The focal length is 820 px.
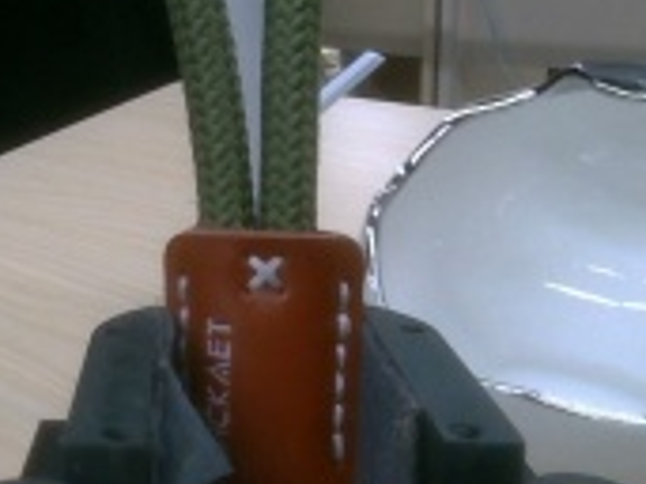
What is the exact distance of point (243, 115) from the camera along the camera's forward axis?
0.081 meters

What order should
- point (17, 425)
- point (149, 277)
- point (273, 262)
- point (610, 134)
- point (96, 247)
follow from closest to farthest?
point (273, 262)
point (610, 134)
point (17, 425)
point (149, 277)
point (96, 247)

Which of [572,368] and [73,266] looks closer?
[572,368]

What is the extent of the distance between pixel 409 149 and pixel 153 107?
21.9cm

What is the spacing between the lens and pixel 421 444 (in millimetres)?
76

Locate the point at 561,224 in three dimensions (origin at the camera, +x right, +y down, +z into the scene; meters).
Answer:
(0.078, -0.005, 0.294)

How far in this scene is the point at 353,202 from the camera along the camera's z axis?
1.563 feet

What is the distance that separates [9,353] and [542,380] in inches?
8.70

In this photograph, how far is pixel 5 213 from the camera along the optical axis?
486mm

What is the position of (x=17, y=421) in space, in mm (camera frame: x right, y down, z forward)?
(-121, 70, 305)

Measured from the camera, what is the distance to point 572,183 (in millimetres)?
293

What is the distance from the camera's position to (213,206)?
0.272ft

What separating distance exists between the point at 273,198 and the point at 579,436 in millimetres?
144

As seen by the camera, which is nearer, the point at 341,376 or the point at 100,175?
the point at 341,376

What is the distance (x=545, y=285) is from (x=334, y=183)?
225 mm

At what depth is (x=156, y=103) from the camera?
2.157 ft

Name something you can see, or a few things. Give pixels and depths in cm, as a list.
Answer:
- white egg-shaped bowl [640, 323]: 28.2 cm

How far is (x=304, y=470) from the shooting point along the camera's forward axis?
0.279 ft
